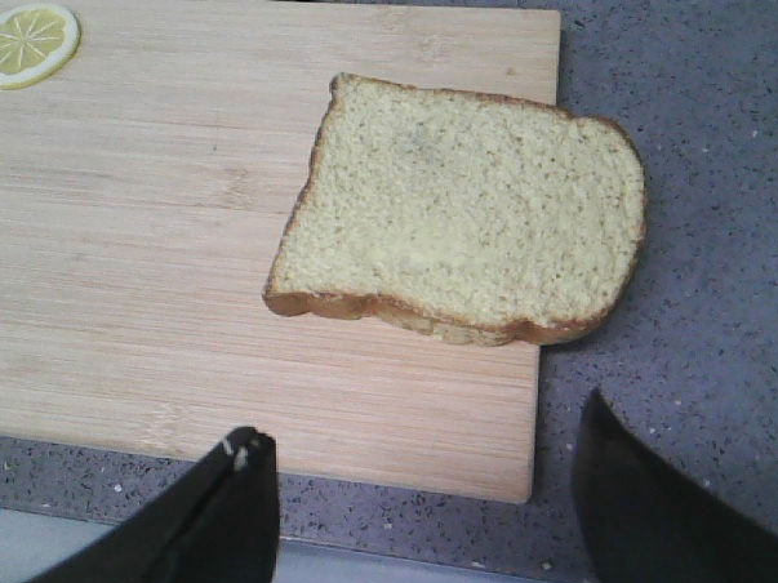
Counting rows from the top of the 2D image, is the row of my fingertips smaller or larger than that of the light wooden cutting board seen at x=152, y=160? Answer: Larger
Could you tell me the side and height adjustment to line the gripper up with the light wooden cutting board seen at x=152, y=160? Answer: Left: 12.6 centimetres / up: 2.4 centimetres
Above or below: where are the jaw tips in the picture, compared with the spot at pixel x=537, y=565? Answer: Above
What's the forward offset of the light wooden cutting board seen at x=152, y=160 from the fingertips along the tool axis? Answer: 20.8 centimetres
